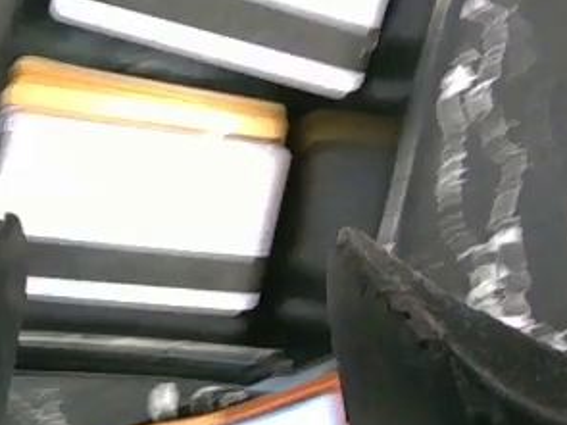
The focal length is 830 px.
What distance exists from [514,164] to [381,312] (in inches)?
8.25

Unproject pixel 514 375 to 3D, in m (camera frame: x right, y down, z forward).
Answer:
(0.022, 0.016, 0.085)

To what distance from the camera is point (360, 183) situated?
0.746 feet

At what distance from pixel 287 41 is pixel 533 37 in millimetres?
123

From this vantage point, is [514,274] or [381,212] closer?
[381,212]

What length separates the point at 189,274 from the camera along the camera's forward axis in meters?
0.249

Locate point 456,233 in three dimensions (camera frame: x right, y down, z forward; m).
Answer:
(0.061, 0.007, 0.309)

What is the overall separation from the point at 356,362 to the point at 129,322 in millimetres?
133

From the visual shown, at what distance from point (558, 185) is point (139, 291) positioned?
0.161m

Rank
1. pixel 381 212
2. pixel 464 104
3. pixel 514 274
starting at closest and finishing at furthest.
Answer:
1. pixel 381 212
2. pixel 464 104
3. pixel 514 274

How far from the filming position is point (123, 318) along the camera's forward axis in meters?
0.247

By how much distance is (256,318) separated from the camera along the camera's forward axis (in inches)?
10.23

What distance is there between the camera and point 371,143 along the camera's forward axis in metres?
0.223

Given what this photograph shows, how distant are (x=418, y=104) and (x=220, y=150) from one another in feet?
0.184

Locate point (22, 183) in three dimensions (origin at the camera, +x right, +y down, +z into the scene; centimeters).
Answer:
(-7.2, -0.8, 22.2)

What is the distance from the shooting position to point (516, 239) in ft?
1.042

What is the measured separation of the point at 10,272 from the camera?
0.135 meters

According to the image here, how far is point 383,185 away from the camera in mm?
223

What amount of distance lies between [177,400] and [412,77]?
5.62 inches

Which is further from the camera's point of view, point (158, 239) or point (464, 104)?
point (464, 104)

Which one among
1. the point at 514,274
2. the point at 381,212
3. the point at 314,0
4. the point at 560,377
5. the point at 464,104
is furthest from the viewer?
the point at 514,274

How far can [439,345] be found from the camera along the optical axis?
94 millimetres

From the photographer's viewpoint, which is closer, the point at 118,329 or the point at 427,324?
the point at 427,324
